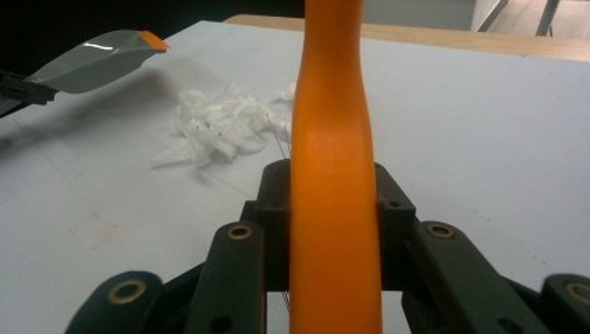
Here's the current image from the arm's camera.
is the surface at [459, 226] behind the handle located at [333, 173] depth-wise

Yes

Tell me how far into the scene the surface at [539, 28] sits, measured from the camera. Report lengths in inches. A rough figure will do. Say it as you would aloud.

Fifty-three inches

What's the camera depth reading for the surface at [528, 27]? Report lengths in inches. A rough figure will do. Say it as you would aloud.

Sixty-four inches

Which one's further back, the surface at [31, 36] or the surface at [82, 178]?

The surface at [31, 36]

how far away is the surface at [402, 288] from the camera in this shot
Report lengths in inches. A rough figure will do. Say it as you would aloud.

Three inches

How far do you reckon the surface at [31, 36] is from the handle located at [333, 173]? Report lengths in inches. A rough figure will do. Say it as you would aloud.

Twenty-six inches

